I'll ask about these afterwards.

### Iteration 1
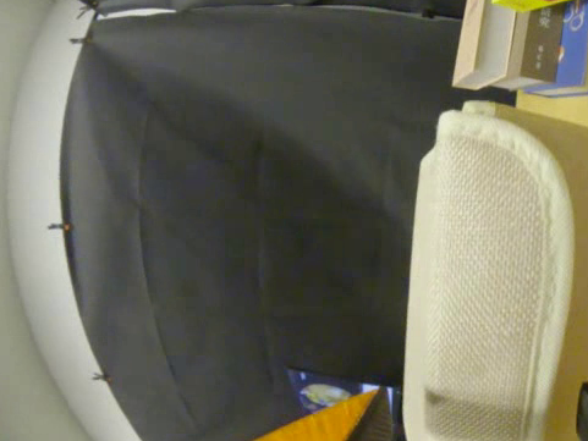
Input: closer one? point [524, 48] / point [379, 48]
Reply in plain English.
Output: The nearer one is point [524, 48].

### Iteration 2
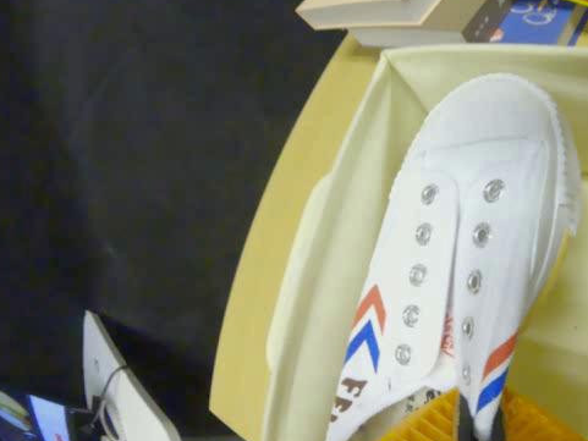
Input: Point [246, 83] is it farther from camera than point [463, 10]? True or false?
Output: true
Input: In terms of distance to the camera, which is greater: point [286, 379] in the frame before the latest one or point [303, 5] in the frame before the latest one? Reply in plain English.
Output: Point [286, 379] in the frame before the latest one is the farther one.
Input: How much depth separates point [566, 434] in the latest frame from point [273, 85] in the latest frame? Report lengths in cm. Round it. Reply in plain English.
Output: It's 71 cm farther away.
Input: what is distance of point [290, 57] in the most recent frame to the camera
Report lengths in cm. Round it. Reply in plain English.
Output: I'd say 78 cm.
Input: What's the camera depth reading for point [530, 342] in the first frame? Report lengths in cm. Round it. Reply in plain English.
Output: About 10 cm.
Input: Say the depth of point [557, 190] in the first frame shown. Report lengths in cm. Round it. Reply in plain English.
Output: Somewhere near 9 cm.
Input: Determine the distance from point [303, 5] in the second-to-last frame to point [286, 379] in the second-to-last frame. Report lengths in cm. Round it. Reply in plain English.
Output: My estimate is 126 cm.
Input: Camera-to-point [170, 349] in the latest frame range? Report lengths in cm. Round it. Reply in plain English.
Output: The camera is 82 cm from point [170, 349] in the latest frame.
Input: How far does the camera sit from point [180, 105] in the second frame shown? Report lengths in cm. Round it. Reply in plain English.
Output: About 72 cm.
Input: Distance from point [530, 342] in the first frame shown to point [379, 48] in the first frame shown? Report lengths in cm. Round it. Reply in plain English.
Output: Just about 96 cm.
